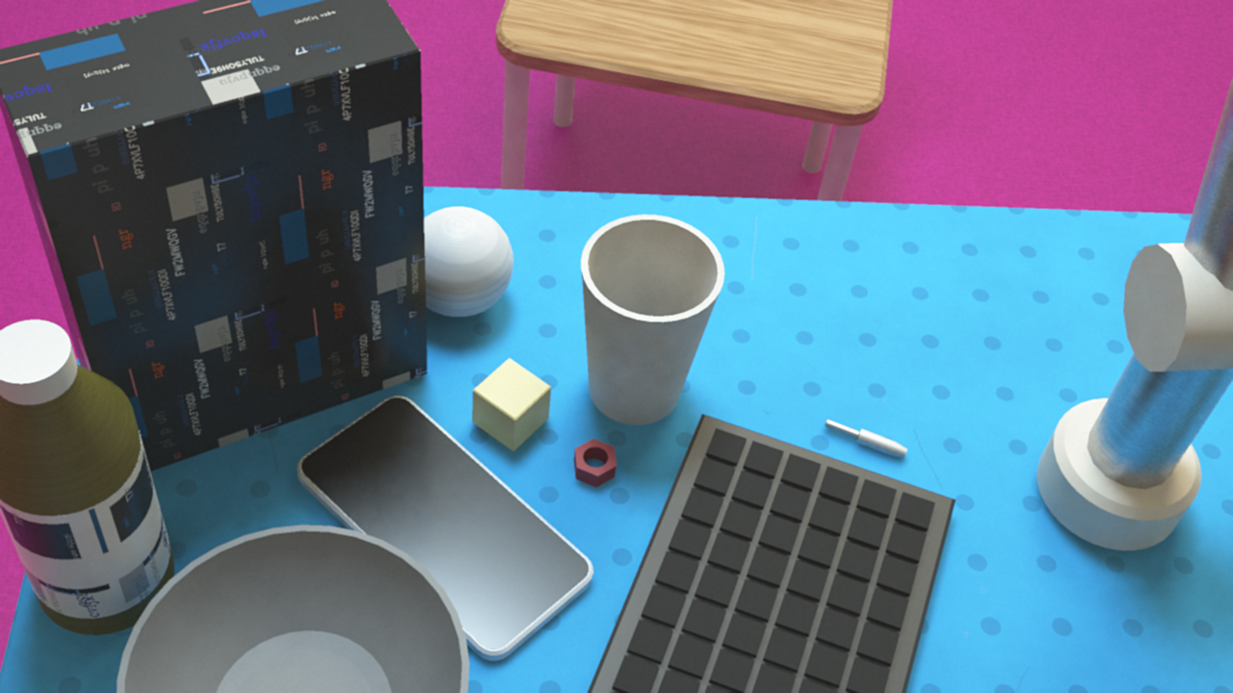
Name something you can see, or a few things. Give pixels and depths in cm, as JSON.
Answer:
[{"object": "nut", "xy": [598, 453], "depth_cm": 73.8}, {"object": "bottle", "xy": [76, 486], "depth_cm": 57.6}]

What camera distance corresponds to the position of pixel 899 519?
2.343 feet

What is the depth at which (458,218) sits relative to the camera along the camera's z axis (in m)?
0.76

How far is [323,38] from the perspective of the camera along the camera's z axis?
60.2cm

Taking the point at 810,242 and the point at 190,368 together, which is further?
the point at 810,242

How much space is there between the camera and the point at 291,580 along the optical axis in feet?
2.17

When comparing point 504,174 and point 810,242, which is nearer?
point 810,242

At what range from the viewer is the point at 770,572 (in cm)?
68.9

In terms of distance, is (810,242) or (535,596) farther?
(810,242)

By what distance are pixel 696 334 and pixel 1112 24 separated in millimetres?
2066

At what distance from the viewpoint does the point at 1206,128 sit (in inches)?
93.90

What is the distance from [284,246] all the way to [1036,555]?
0.38 meters

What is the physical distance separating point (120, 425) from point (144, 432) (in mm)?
106

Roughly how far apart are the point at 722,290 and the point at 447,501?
0.671 feet

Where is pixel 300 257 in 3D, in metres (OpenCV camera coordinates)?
(-0.138, -0.039, 0.657)

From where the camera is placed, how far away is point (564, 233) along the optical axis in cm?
83.6

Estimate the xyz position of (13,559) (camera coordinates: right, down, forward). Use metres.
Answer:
(-0.692, 0.245, 1.727)

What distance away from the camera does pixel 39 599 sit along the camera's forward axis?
2.150 feet
